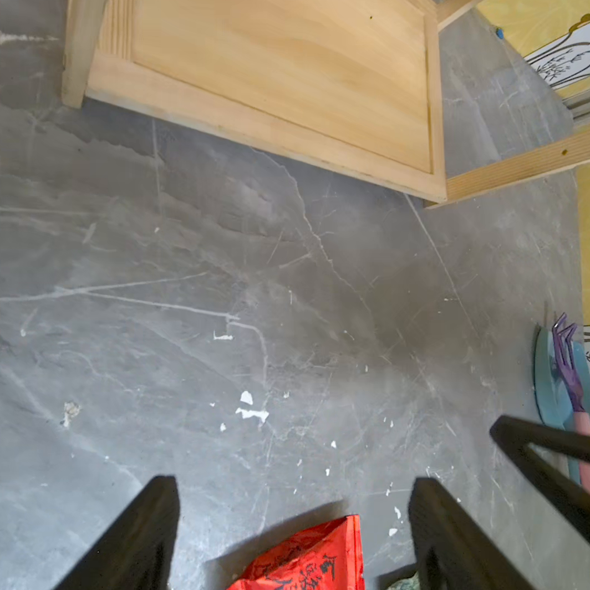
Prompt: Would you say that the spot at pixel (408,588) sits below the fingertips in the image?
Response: yes

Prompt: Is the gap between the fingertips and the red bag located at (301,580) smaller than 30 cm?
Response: yes

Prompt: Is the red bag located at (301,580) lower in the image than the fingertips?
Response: yes

